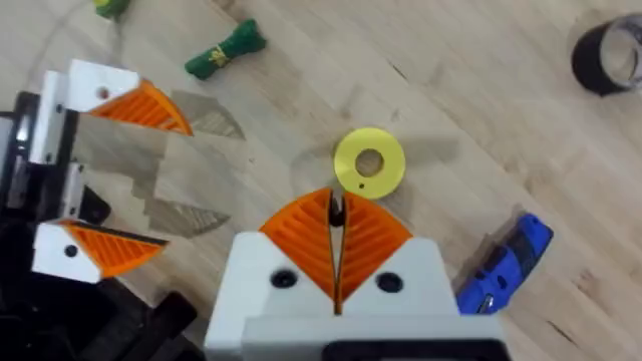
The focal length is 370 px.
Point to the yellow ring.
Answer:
(368, 162)

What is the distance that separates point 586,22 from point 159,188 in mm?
580

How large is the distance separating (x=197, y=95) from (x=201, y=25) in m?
0.09

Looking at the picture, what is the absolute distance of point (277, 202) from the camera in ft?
1.57

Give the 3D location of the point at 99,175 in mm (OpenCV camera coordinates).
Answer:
(-293, 1, 475)

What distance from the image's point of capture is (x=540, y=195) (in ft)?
1.58

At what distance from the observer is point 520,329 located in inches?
19.74

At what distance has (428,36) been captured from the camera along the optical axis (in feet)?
1.50

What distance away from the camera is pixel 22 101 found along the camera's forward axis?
27.3 cm

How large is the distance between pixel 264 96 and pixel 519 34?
0.33 m

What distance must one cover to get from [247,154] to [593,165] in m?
0.45

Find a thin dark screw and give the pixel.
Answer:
(336, 206)

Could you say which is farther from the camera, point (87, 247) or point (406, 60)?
point (406, 60)

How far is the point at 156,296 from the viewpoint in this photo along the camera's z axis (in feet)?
1.62

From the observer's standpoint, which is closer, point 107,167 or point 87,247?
point 87,247

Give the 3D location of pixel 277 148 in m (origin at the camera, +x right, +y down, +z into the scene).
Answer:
(-0.062, -0.034, 0.472)

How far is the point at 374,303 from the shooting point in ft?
0.38

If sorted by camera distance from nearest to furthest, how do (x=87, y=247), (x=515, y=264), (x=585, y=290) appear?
(x=87, y=247) < (x=515, y=264) < (x=585, y=290)

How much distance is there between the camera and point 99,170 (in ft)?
1.56
